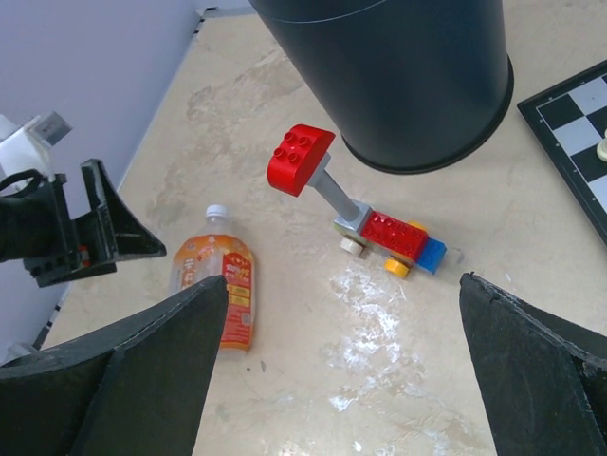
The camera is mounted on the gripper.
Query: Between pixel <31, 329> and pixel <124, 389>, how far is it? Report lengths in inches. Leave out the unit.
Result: 33
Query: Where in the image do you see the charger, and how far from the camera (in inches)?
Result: no charger in view
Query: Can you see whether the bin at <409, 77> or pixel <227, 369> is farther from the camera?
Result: pixel <227, 369>
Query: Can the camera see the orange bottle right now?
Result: yep
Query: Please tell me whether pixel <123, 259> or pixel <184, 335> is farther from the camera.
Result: pixel <123, 259>
